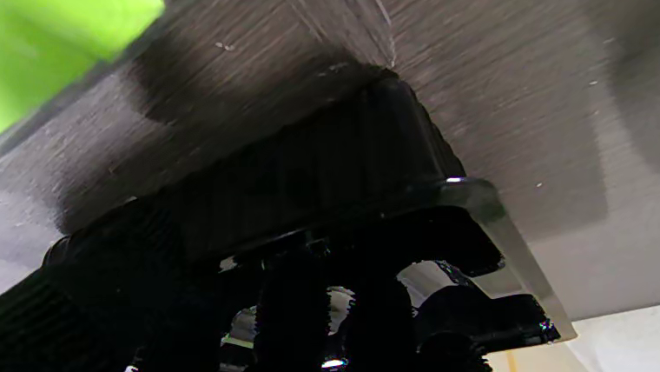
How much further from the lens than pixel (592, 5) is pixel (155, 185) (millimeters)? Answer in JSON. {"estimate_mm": 31}
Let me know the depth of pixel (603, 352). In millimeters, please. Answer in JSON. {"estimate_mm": 360}
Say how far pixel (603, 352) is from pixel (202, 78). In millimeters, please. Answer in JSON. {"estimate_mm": 369}
